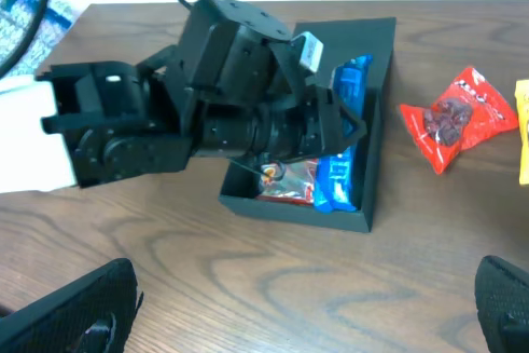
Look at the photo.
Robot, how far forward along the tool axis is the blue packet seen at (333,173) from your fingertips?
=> 261 mm forward.
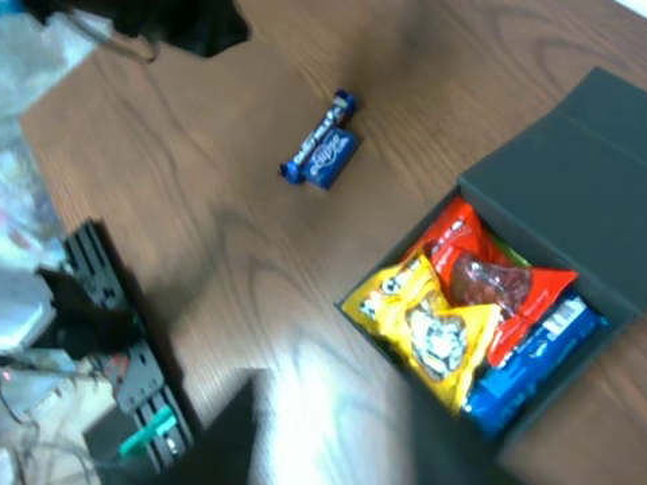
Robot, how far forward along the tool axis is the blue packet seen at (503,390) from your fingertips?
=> 234 mm forward.
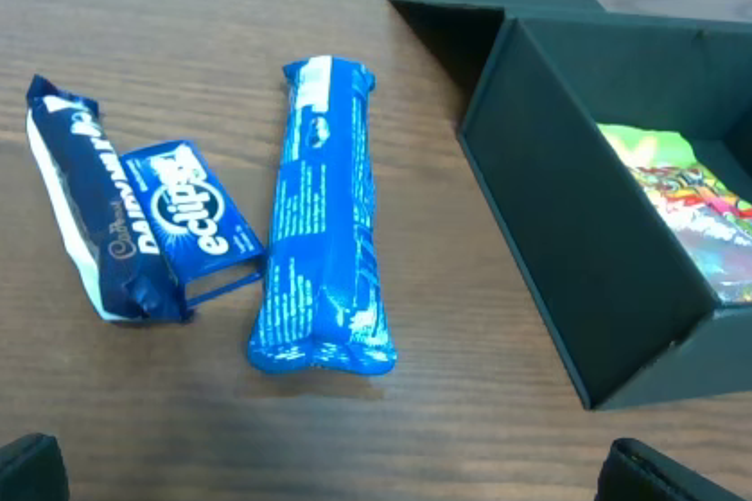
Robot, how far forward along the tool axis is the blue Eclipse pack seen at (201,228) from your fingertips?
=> 158 mm forward.
